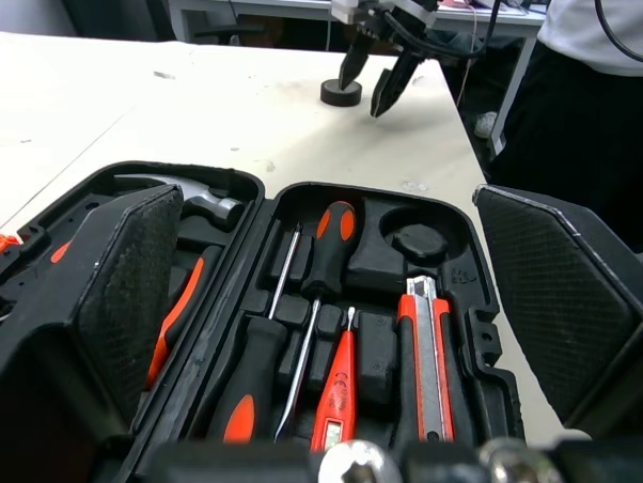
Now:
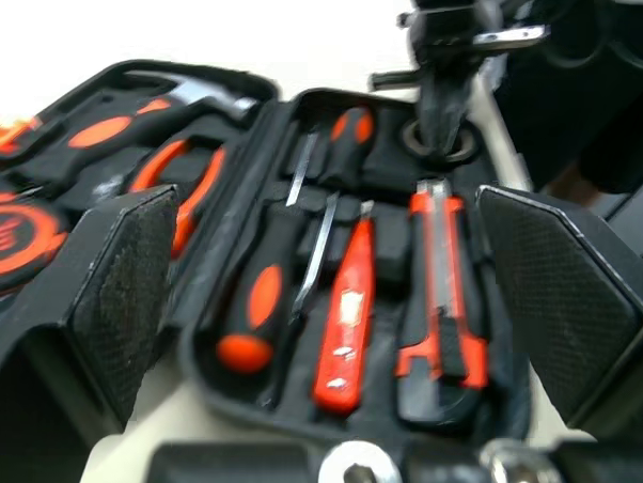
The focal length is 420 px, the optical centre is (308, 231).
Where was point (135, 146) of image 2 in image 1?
hidden
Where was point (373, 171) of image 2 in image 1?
[359, 271]
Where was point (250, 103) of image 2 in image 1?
[234, 202]
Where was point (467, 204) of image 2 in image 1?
[456, 305]
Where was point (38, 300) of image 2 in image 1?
on the gripper
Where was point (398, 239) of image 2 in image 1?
[385, 353]
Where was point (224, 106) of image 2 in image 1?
[209, 206]
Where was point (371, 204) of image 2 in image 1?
[354, 313]
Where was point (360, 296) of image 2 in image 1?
[343, 424]
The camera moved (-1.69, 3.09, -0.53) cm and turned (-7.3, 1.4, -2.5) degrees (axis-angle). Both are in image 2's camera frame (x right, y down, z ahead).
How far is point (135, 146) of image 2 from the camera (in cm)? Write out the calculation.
Same point in image 1: hidden, so can't triangulate
Depth ≈ 25.6 cm
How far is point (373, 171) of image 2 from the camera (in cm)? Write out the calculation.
Same point in image 1: (359, 271)
Lens distortion: small
Corrected for the turn = (359, 271) rotated by (7.3, -1.4, 2.5) degrees = (348, 219)
Disparity in y = 219 − 171 = 48 px
Pixels from centre = 219 − 231 = -12 px
Depth = (focal length × move down − pixels from centre × move ahead) / disparity = (420 × 3.09 − (-12) × (-0.53)) / 48 = (1297.8 − 6.36) / 48 = 1291.44 / 48 = 26.9 cm
